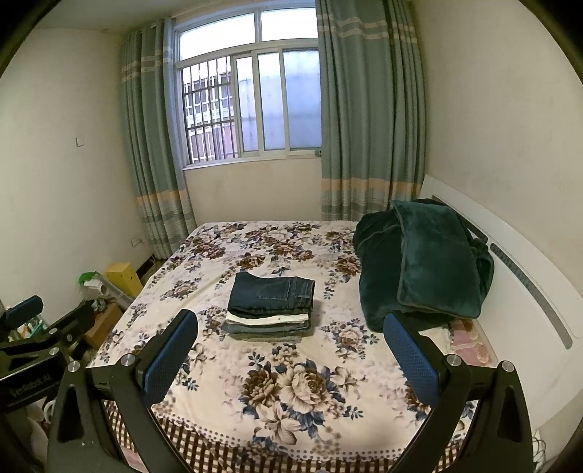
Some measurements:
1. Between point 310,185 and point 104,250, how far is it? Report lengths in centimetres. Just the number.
208
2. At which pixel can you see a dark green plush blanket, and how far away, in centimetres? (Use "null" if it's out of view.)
423,262, 85 cm
